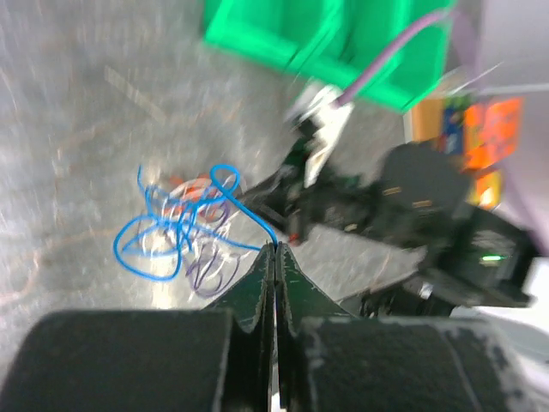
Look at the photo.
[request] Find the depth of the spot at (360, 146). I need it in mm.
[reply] 548
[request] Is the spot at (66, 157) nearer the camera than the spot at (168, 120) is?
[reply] Yes.
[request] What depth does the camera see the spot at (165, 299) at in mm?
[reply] 385
